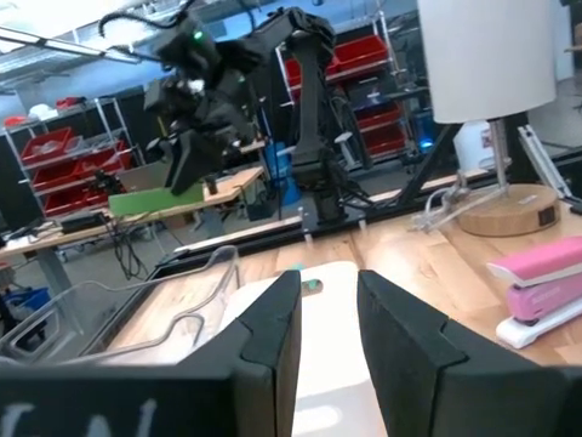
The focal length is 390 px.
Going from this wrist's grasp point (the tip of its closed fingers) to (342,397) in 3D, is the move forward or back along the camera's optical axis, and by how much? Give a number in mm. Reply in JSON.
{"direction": "forward", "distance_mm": 148}

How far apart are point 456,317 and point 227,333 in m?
0.409

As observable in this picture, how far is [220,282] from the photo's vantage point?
0.688m

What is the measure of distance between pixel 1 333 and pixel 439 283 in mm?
3534

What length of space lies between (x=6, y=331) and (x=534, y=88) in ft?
12.146

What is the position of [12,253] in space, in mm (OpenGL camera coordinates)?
(-1736, -216, -2443)

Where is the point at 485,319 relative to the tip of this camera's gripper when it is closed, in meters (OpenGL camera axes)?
(0.191, -0.085, -0.293)

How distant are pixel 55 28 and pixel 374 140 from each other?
13.515 feet

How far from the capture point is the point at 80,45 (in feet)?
15.527

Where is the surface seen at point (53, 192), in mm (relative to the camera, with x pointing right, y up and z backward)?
(-3004, 330, -4977)

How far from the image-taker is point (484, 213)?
595 millimetres

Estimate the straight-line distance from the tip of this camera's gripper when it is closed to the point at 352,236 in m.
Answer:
0.651

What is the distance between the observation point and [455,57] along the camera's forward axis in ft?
1.733

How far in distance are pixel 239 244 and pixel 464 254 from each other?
0.475 metres

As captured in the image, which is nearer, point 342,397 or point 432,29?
point 342,397

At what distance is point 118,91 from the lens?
4.962 m

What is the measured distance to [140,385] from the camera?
0.035 meters

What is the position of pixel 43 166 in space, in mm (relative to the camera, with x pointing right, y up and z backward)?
(-3102, 644, -4914)

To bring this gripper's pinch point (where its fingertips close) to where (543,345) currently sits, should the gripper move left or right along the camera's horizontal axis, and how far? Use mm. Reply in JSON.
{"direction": "right", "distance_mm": 214}

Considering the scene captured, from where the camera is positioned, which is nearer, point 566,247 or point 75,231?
point 566,247

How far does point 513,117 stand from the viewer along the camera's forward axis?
71.0cm

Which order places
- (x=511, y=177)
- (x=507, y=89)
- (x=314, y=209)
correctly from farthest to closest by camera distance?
(x=314, y=209)
(x=511, y=177)
(x=507, y=89)

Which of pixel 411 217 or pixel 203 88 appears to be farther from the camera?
pixel 411 217

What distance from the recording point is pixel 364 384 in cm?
25.4

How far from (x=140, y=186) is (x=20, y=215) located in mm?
3305

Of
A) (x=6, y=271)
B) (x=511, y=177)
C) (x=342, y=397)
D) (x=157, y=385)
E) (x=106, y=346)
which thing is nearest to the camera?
(x=157, y=385)

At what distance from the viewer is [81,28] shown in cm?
468.9
